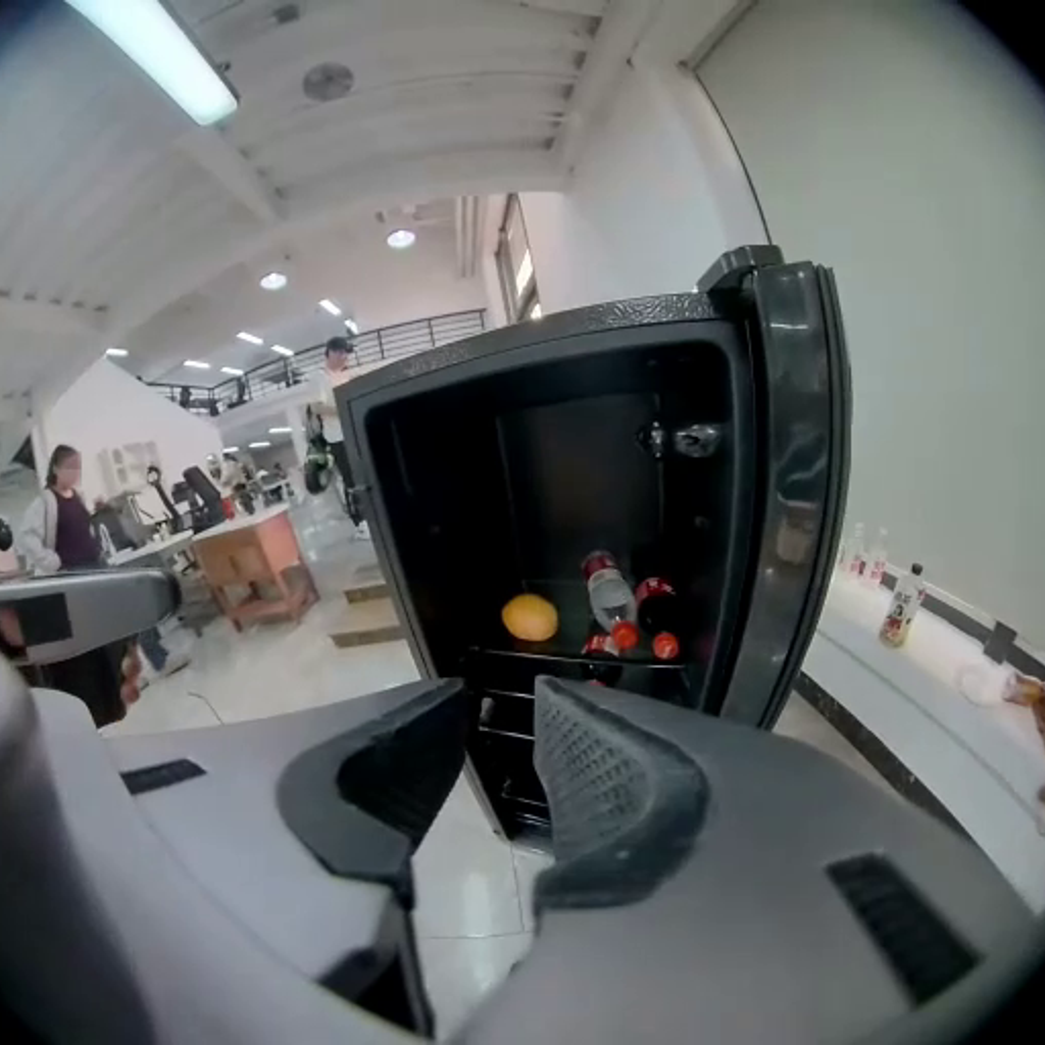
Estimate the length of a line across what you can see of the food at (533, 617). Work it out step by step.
Actual size ≈ 8.0 cm
Endpoints: (503, 617), (558, 617)
Size in pixels = 558 − 503 = 55 px
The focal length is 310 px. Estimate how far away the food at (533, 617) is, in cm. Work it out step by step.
Depth = focal length × actual size ÷ size in pixels = 310 × 8.0 ÷ 55 = 45.1 cm
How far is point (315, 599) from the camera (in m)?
2.371
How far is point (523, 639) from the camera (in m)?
0.447
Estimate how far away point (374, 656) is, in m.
1.701
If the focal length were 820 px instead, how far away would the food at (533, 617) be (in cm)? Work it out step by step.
Depth = focal length × actual size ÷ size in pixels = 820 × 8.0 ÷ 55 = 119.3 cm
